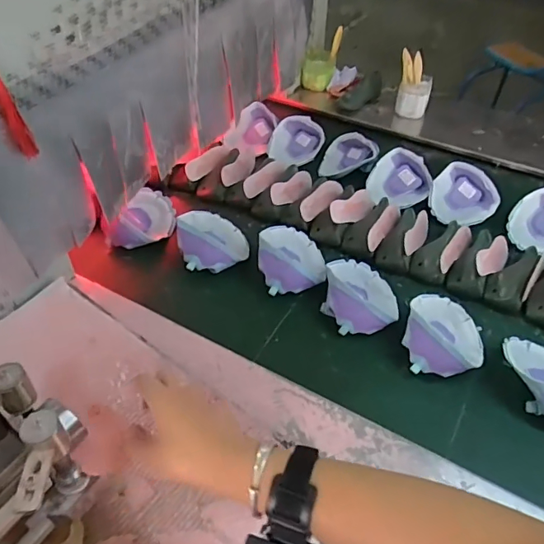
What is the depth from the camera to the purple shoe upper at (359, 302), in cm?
83.0
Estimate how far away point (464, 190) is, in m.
0.991
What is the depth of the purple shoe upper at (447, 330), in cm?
77.7
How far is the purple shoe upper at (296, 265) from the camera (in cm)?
88.4
